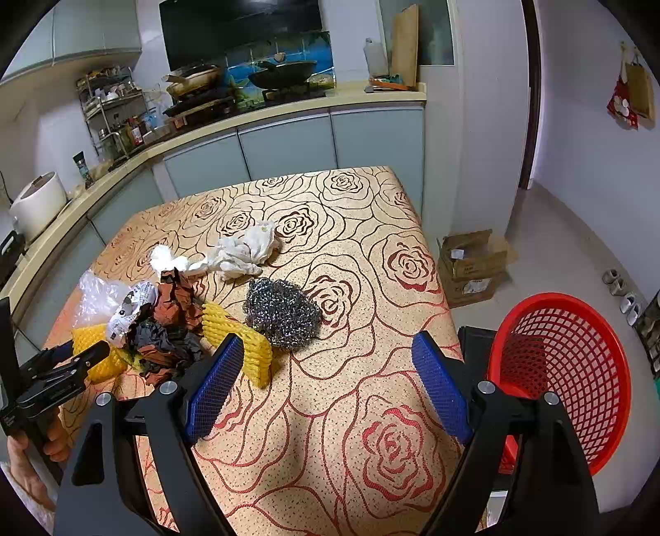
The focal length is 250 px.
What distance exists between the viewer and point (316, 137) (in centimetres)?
88.1

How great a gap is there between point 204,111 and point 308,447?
4.176 feet

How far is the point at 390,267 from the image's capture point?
25.9 cm

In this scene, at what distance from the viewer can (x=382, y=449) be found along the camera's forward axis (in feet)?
0.447

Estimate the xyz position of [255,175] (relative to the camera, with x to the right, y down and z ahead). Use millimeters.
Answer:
(-295, -393, 962)

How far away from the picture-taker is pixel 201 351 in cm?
18.8

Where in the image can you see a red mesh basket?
[565, 371]

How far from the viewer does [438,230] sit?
1013 millimetres

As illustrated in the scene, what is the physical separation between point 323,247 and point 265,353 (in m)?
0.159

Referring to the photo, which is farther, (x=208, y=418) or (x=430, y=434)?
(x=430, y=434)

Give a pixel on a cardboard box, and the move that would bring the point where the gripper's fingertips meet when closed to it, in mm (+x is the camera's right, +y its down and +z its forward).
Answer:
(474, 264), offset (550, -62, 710)

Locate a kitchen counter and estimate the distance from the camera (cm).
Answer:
(289, 111), 80.5 cm

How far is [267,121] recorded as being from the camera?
2.707ft

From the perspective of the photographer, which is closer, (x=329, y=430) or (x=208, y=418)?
(x=208, y=418)

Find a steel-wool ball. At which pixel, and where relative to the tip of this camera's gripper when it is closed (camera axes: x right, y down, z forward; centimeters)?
[285,313], offset (-3.4, -0.3, 6.3)

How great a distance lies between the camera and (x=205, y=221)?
1.303 ft

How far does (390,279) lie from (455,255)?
83.3 cm

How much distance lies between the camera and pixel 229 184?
3.192 ft

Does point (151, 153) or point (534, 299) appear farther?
point (151, 153)

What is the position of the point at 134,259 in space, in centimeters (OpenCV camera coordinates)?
(-34.6, -2.1, 35.7)

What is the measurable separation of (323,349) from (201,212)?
1.212 feet
